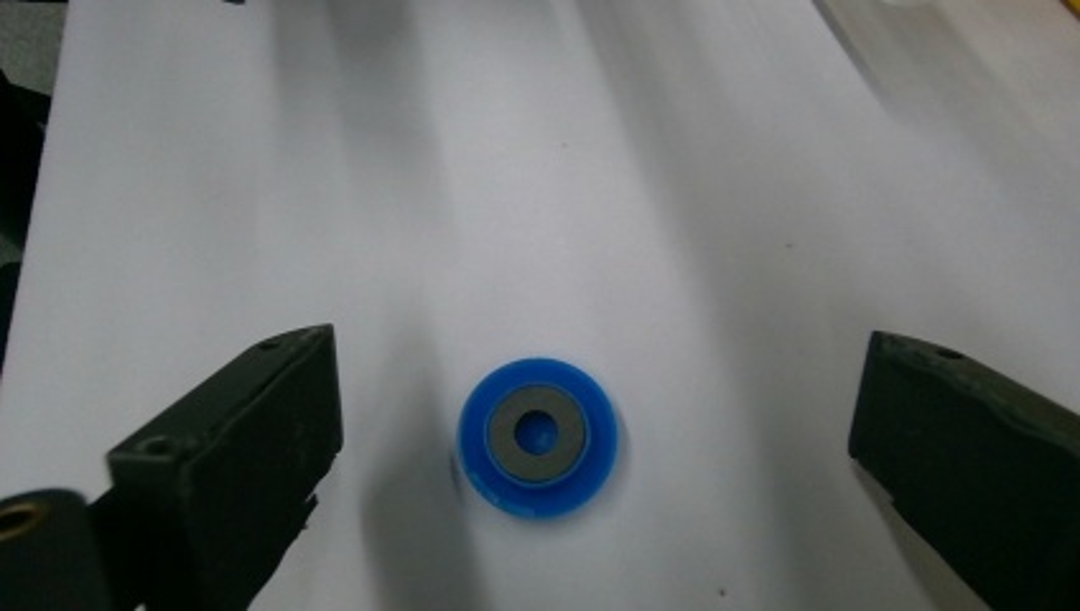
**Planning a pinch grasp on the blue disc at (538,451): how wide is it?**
2.8cm

